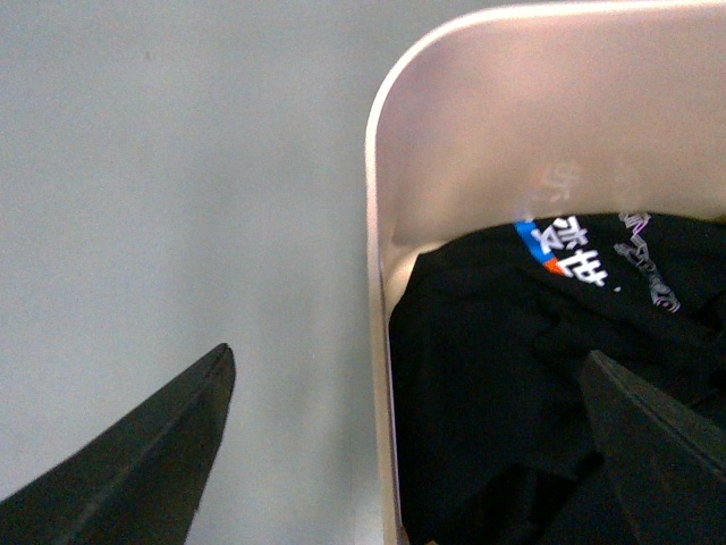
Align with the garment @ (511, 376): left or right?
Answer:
right
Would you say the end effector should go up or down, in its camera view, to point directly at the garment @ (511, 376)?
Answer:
down
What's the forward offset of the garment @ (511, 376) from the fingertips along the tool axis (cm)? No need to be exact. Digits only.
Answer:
15
